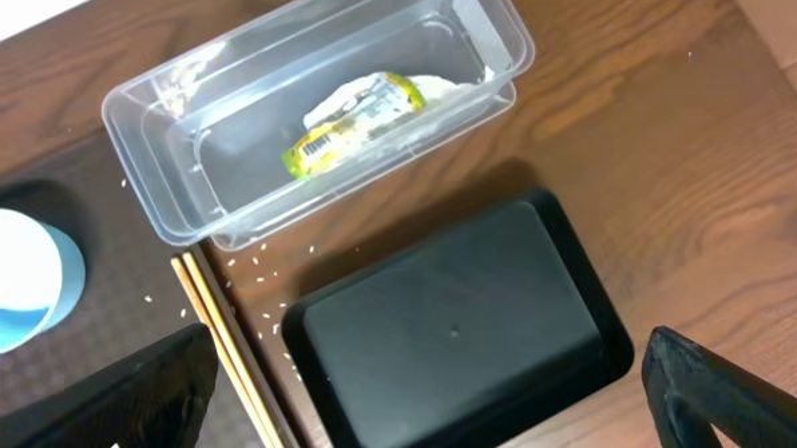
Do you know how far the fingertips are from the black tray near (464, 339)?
328 mm
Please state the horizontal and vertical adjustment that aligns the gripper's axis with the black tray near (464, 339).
37 mm right, 212 mm down
